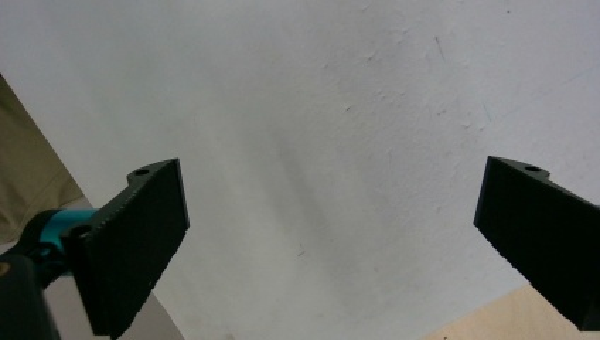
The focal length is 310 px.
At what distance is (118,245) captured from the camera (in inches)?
2.57

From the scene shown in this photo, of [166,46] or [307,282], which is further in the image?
[307,282]

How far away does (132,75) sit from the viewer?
0.18 metres

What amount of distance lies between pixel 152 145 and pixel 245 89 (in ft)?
0.21

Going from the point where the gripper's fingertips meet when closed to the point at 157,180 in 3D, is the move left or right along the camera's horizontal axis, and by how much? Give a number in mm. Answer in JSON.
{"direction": "left", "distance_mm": 48}

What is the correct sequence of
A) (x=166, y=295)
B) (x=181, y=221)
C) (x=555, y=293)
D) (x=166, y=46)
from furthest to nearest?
(x=166, y=295)
(x=166, y=46)
(x=181, y=221)
(x=555, y=293)

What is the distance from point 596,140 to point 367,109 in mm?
159

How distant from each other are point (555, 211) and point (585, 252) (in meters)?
0.01

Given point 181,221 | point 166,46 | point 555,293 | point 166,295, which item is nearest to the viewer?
point 555,293

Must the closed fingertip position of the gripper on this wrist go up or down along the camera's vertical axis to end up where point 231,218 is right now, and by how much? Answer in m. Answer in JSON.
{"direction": "down", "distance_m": 0.025}

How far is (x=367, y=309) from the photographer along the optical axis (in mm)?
212

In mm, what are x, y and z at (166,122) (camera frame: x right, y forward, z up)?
(-80, 183, 28)

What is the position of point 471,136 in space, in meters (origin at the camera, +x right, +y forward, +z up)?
(0.112, 0.199, 0.021)

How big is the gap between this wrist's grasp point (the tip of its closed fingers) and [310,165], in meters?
0.08

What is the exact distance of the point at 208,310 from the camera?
20.4 cm

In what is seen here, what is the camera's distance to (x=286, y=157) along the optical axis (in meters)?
0.19

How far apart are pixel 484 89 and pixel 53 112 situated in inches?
10.33

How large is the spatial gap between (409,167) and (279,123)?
0.09 metres

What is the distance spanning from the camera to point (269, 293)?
0.20m

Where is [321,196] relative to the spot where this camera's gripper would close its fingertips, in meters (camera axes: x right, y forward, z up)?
(0.006, 0.085, -0.010)

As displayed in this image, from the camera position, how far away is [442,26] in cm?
18.6

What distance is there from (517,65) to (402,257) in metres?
0.14

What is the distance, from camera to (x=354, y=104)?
0.19 m

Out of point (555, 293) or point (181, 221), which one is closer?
point (555, 293)

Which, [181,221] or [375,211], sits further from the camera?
[375,211]

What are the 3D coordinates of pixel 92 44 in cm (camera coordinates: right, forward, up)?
(-11.8, 17.4, 7.1)

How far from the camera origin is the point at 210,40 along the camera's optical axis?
0.18m
